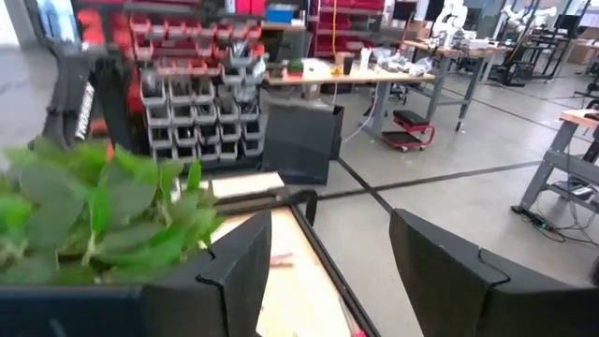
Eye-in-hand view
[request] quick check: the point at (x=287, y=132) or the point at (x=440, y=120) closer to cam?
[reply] the point at (x=287, y=132)
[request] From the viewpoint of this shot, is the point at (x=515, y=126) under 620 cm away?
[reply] yes
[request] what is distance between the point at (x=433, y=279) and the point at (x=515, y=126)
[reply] around 511 cm
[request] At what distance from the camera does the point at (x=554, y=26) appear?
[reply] around 546 cm
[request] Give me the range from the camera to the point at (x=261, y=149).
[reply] around 254 cm
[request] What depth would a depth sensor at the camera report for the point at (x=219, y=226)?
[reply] around 23 cm
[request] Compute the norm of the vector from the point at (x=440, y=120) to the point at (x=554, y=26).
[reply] around 356 cm
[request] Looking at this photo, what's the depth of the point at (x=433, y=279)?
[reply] around 8 cm
